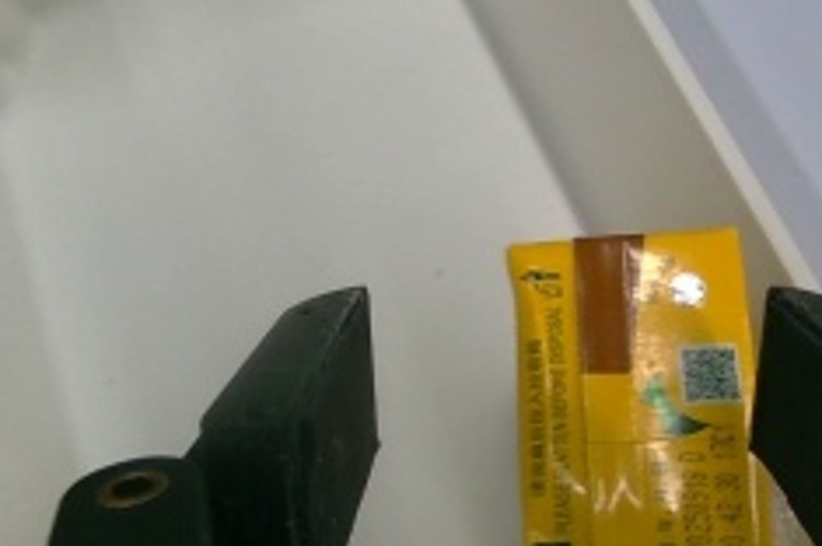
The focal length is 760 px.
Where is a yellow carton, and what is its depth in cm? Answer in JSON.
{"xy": [645, 488], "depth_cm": 11.7}
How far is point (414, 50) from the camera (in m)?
0.268
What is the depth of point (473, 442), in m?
0.227
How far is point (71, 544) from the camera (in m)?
0.061
